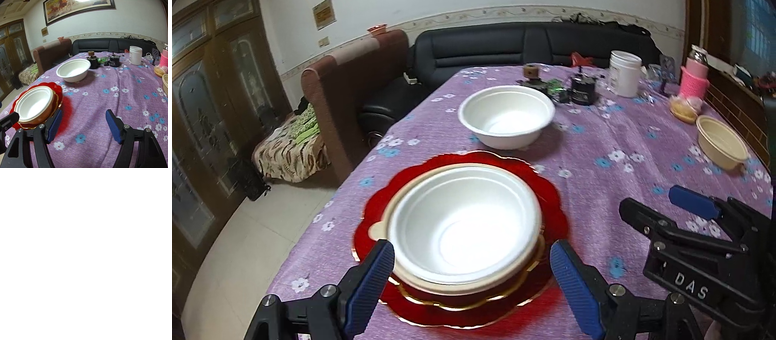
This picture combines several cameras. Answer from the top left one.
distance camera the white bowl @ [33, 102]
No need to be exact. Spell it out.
twenty-three centimetres
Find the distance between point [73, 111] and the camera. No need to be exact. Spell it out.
twenty-one centimetres
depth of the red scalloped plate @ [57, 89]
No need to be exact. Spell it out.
twenty-four centimetres
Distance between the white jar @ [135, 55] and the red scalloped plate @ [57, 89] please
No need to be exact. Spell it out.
forty-five centimetres
